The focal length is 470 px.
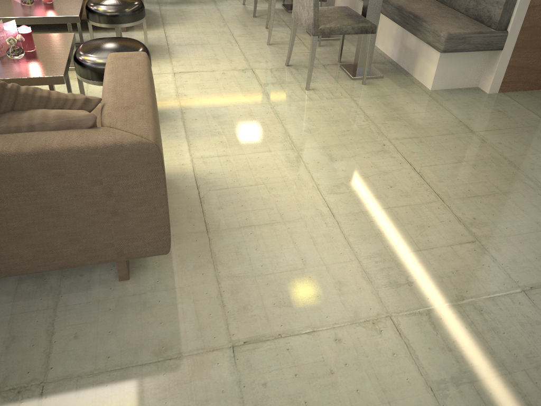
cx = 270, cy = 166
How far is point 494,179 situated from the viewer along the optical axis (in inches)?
98.0

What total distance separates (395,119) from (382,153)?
442 mm

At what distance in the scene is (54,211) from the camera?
149cm

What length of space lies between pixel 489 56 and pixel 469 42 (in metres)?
0.34

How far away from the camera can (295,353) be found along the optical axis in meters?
1.57

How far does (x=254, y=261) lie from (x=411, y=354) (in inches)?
26.8

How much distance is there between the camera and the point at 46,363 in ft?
4.90

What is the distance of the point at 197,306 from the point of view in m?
1.71

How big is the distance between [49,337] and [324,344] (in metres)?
0.93

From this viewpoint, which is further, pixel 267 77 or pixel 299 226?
pixel 267 77

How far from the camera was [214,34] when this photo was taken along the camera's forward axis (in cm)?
420

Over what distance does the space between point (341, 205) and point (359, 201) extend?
0.34 feet

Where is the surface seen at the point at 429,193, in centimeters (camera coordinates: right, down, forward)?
(80, 14, 235)

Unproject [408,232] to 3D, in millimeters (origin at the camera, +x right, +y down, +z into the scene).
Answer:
(622, 298, 2103)

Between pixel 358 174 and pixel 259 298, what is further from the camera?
pixel 358 174

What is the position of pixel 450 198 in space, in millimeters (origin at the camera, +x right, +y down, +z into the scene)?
(897, 161, 2330)

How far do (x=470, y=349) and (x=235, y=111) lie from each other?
6.28 feet

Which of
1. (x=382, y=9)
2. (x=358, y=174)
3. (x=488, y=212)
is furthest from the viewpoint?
(x=382, y=9)

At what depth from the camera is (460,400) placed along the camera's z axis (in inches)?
57.4

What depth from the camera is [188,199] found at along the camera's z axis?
7.29ft

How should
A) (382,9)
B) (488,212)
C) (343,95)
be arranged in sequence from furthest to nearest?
(382,9)
(343,95)
(488,212)

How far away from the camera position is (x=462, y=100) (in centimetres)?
330

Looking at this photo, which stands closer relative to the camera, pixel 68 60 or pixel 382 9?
pixel 68 60
